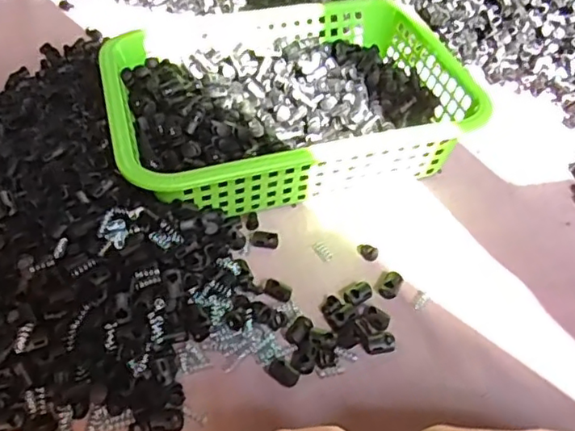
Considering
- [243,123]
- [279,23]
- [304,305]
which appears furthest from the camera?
[279,23]

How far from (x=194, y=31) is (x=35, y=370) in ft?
1.56

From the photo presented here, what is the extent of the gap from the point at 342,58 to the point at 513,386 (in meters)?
0.34

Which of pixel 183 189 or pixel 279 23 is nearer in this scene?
pixel 183 189

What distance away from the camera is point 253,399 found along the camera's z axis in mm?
378

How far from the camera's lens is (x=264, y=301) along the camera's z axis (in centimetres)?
43.3

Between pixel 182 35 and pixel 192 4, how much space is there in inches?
1.87

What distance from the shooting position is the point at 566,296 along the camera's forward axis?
0.44 metres

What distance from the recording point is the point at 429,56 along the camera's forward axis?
54.8 cm

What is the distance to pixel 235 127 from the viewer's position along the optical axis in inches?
18.82

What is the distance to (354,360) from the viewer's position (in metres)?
0.40

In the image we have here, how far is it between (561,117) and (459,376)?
343 millimetres

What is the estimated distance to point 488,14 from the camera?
0.70m

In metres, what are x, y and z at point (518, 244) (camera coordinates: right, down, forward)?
(0.185, 0.023, 0.473)

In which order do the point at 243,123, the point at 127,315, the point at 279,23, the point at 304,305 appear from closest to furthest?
1. the point at 127,315
2. the point at 304,305
3. the point at 243,123
4. the point at 279,23

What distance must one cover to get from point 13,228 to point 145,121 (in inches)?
5.24

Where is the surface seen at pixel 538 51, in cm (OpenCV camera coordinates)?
(28.1, -18.4, 66.2)

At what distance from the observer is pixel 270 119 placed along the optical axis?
0.52 metres

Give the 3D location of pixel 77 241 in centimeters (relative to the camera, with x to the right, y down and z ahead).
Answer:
(-14.5, 1.8, 40.6)

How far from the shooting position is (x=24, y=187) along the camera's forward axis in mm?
442

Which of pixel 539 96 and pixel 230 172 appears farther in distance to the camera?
pixel 539 96

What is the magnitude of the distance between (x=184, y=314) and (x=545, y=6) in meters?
0.57

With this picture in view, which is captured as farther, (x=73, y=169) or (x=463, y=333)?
(x=73, y=169)
